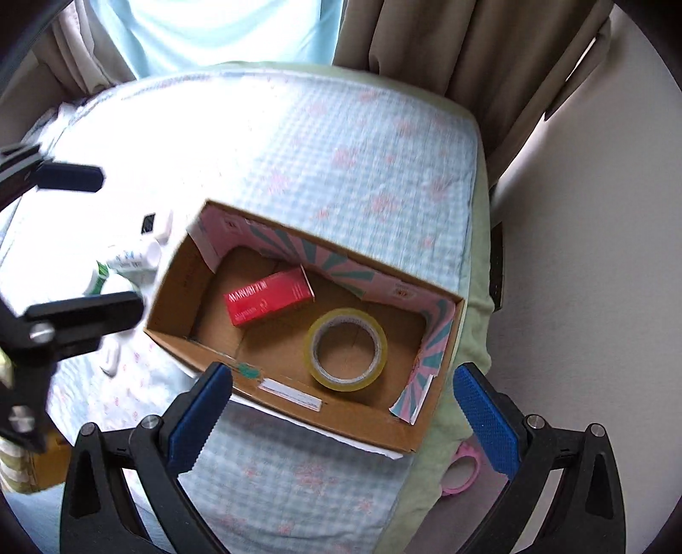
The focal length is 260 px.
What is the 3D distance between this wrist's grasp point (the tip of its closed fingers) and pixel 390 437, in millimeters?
155

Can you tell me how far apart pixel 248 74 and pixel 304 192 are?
434 mm

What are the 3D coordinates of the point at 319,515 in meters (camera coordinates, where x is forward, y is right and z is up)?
(0.260, -0.031, -0.307)

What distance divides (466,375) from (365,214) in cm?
31.8

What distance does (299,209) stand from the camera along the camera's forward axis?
37.3 cm

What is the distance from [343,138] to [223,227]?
0.27 m

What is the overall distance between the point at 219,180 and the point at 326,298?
0.28 metres

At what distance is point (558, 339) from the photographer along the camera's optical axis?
12.84 inches

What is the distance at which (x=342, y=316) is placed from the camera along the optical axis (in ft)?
0.98

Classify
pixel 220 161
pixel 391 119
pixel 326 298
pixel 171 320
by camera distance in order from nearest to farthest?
pixel 171 320 < pixel 326 298 < pixel 220 161 < pixel 391 119

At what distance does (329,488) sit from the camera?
0.900 feet

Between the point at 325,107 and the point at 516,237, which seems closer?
the point at 325,107

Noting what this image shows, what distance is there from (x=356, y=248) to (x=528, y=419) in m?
0.32

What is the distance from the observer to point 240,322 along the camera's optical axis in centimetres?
28.8

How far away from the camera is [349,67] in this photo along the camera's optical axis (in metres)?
0.52

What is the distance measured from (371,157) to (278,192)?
0.17 m

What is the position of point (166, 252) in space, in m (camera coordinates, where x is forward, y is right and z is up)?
(0.350, -0.282, 0.062)

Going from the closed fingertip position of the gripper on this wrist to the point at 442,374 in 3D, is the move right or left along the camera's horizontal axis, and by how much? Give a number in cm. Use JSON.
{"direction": "right", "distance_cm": 9.6}

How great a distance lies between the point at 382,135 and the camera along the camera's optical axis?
419mm

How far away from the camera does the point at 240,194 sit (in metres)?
0.38

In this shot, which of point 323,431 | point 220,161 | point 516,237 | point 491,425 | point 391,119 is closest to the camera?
point 491,425

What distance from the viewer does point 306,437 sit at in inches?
11.62

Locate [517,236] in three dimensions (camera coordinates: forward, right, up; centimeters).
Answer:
(52.6, 43.0, 13.4)

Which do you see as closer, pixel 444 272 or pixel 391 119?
pixel 444 272

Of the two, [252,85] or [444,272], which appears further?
[252,85]

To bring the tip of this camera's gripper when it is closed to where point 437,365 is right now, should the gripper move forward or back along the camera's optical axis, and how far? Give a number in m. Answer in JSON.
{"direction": "forward", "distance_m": 0.114}

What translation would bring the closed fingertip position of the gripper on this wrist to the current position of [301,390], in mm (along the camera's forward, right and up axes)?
(144, -46, -73)
